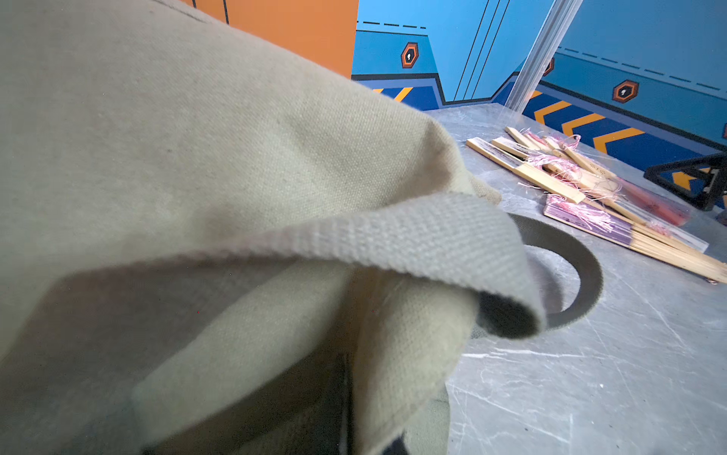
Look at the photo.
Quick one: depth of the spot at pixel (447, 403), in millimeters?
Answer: 181 millimeters
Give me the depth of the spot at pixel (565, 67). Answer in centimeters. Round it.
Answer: 68 centimeters
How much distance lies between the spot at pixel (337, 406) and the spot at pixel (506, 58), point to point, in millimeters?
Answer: 851 millimeters
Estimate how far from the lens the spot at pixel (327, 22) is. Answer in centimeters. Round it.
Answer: 39 centimeters
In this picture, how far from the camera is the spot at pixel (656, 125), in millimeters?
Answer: 578 millimeters
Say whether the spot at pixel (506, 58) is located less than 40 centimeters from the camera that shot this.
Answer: no
